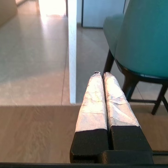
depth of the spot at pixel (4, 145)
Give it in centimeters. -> approx. 79.7 centimeters
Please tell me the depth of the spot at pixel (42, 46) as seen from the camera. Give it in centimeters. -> approx. 177.7 centimeters
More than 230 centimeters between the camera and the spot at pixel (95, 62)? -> no
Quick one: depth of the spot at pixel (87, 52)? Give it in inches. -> approx. 66.8 inches
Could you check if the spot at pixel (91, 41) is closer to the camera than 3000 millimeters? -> yes
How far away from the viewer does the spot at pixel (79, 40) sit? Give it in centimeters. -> approx. 194.4 centimeters
